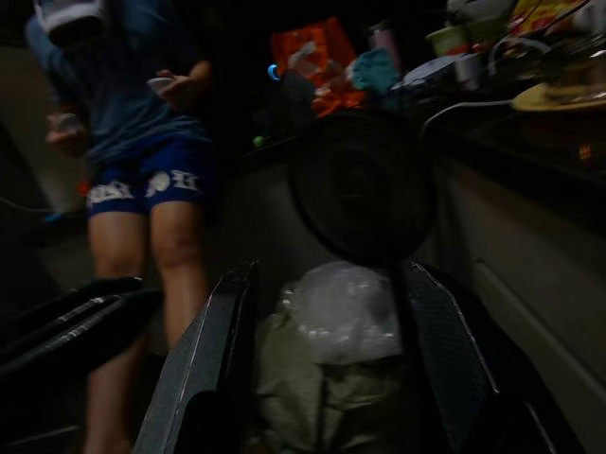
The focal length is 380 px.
In terms of depth, which comes first from the camera: the surface at [425, 202] or the person at [142, 160]?
(a) the surface at [425, 202]
(b) the person at [142, 160]
a

Please report the distance between the lens and the surface at [202, 126].
(a) 42 in
(b) 66 in
a

The surface at [111, 201] and the surface at [563, 76]: which one is nearer to the camera?
(a) the surface at [111, 201]
(b) the surface at [563, 76]
b

